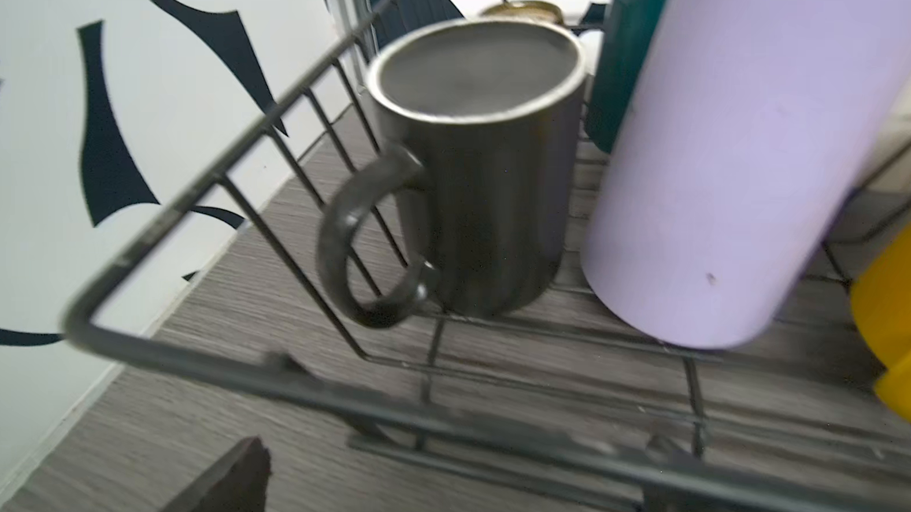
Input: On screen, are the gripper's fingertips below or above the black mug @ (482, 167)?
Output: In the frame, the gripper's fingertips are below the black mug @ (482, 167).
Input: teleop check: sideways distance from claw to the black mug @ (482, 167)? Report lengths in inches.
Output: Best guess: 0.4in right.
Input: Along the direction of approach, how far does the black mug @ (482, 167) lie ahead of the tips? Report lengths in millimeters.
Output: Close to 56mm.
